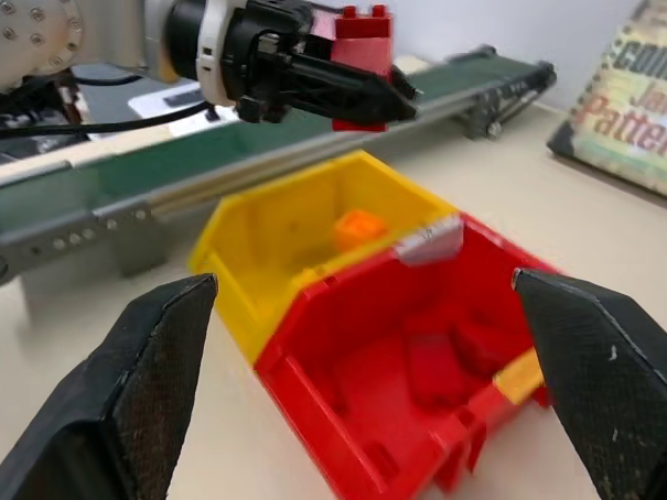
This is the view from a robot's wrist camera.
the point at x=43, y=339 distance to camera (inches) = 13.1
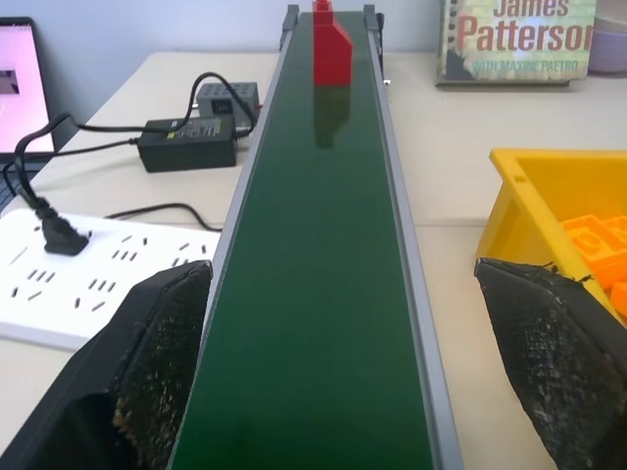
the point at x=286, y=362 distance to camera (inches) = 5.4
